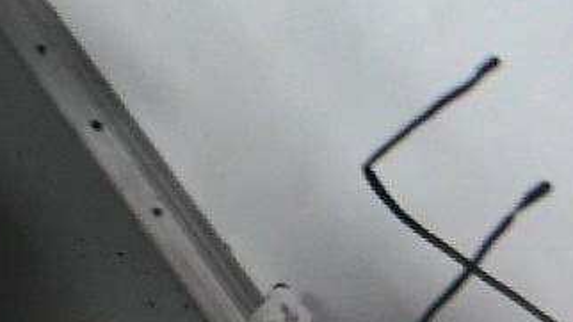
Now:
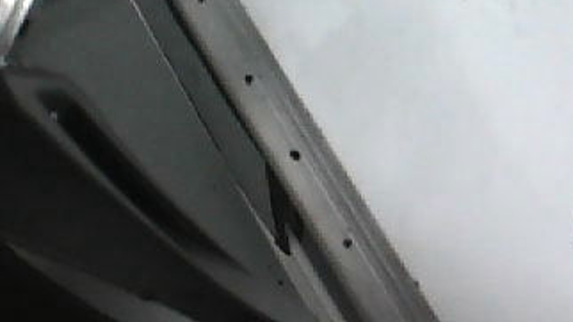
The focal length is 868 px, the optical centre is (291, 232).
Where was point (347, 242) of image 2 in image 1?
[157, 211]
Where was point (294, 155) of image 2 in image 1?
[95, 125]
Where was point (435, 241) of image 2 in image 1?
[235, 202]
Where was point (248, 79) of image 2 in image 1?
[41, 48]
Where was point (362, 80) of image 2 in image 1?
[147, 42]
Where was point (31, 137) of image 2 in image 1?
moved
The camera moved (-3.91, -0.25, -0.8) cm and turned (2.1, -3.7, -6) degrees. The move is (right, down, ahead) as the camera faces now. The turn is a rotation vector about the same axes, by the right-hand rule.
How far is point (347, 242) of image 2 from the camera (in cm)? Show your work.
In image 1: (157, 211)
Lens distortion: small
With the camera's turn undone = (157, 211) rotated by (-2.1, 3.7, 6) degrees = (215, 232)
Parallax in x = 215 - 347 = -132 px
Pixels from centre = 215 - 291 = -76 px
Depth = (focal length * move right - pixels from centre * move ahead) / parallax = (868 * (-3.91) - (-76) * (-0.8)) / (-132) = (-3393.88 - 60.8) / (-132) = -3454.68 / (-132) = 26.2 cm
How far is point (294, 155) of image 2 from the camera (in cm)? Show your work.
In image 1: (95, 125)
Lens distortion: small
With the camera's turn undone = (95, 125) rotated by (-2.1, 3.7, 6) degrees = (164, 142)
Parallax in x = 164 - 294 = -130 px
Pixels from centre = 164 - 291 = -127 px
Depth = (focal length * move right - pixels from centre * move ahead) / parallax = (868 * (-3.91) - (-127) * (-0.8)) / (-130) = (-3393.88 - 101.6) / (-130) = -3495.48 / (-130) = 26.9 cm
